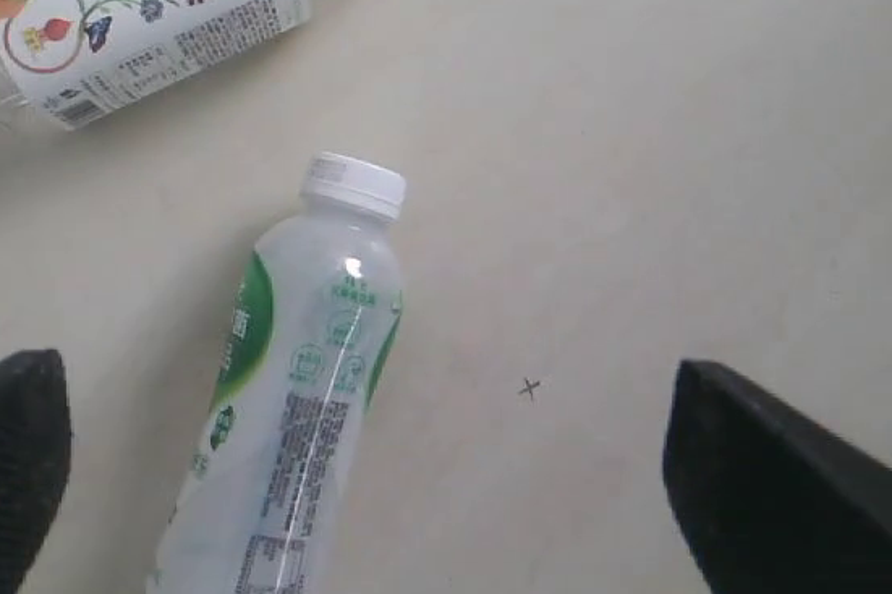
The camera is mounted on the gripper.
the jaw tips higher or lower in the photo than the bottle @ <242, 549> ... higher
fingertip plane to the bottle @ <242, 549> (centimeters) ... 11.3
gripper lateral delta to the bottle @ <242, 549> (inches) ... 1.8 to the left
